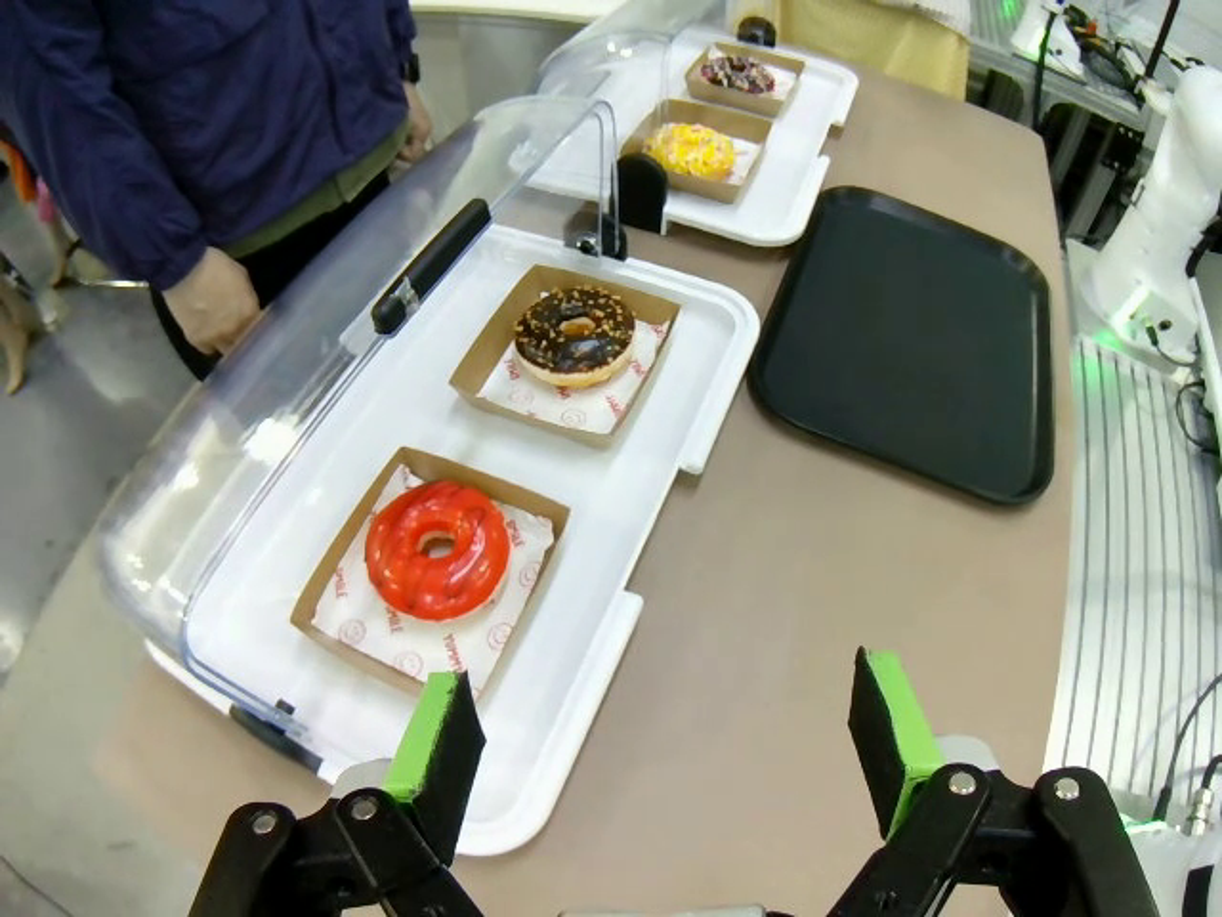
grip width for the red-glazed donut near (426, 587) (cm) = 9
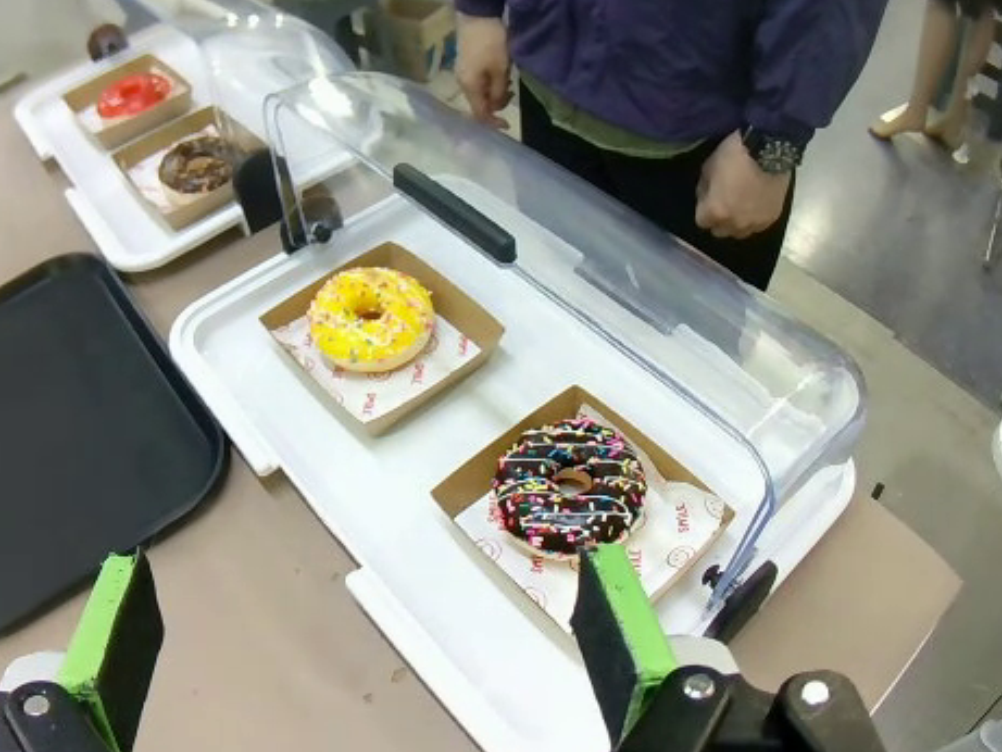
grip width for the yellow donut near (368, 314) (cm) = 9
